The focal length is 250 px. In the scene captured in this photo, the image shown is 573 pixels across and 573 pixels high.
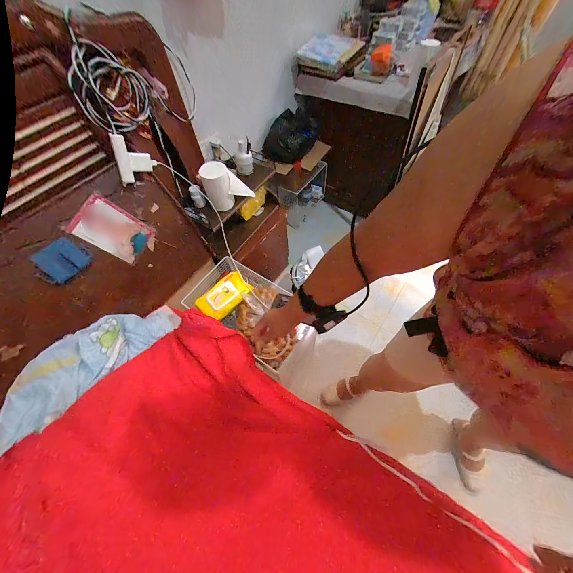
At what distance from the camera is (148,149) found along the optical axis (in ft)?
2.38

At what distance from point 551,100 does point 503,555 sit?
32.12 inches

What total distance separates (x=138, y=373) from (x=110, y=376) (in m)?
0.07

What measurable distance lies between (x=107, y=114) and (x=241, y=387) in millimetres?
787

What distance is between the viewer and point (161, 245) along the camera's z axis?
80.8 cm

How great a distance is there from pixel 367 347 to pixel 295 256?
0.86 meters

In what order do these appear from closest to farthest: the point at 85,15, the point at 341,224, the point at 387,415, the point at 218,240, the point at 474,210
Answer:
the point at 474,210 < the point at 85,15 < the point at 218,240 < the point at 387,415 < the point at 341,224

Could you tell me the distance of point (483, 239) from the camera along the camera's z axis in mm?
196

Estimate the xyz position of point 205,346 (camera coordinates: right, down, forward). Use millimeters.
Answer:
(-232, 170, 712)

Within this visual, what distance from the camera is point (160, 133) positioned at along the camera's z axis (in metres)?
0.73

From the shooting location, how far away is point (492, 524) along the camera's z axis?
81.5cm

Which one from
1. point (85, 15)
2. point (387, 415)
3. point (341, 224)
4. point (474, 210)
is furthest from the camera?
point (341, 224)

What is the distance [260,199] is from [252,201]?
3.5cm

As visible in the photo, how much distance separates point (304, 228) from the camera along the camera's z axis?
1715 millimetres

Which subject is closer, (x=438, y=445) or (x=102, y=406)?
(x=102, y=406)

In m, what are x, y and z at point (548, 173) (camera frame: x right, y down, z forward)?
(0.161, -0.070, 0.153)

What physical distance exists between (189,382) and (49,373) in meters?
0.34

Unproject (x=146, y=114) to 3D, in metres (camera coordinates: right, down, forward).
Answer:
(-0.388, -0.475, 0.689)

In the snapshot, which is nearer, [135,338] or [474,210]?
[474,210]

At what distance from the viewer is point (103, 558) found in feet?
1.44

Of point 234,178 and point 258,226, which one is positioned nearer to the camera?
point 234,178

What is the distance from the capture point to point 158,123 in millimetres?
719

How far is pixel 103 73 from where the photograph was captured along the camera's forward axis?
598mm
